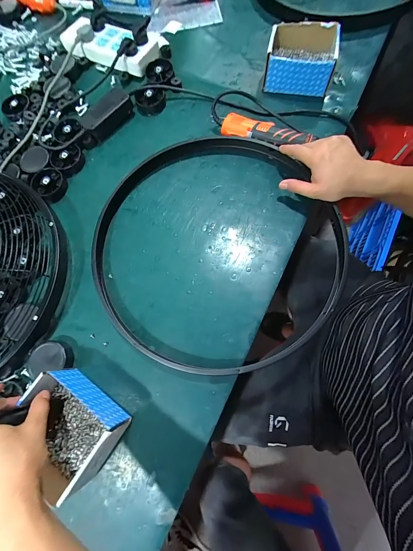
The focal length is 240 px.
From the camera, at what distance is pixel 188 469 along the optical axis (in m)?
0.36

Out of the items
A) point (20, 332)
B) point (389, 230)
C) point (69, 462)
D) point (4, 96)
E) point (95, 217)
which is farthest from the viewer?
point (389, 230)

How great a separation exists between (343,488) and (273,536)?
0.60m

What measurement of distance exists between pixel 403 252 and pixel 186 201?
1.06 m

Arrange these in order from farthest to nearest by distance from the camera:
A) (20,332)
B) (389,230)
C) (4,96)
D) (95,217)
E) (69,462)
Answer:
(389,230), (4,96), (95,217), (20,332), (69,462)

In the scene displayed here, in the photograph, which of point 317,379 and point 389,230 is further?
point 389,230

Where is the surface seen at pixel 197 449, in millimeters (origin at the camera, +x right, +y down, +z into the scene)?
(-13, 261, 364)

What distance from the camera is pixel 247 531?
1.565 ft

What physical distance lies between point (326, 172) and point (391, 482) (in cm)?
39.1

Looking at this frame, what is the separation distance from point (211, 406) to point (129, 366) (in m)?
0.15

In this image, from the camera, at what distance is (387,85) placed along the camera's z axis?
0.55 m

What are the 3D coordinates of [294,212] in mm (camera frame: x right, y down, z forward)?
(164, -117, 451)

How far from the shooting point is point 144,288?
44.9cm

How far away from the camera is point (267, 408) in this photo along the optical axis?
496mm

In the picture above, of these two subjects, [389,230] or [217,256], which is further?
[389,230]

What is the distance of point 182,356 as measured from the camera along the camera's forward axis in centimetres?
40.6

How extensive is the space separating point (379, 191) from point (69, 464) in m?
0.61

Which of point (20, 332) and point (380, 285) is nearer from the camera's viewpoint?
point (20, 332)

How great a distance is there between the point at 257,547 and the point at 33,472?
46.3cm

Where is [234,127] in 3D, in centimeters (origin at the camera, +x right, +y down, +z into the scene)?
(5.6, -29.3, 48.1)

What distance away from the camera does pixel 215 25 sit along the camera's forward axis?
2.016 ft

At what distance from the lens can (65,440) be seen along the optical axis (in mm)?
355

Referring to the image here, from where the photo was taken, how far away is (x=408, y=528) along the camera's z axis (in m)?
0.18
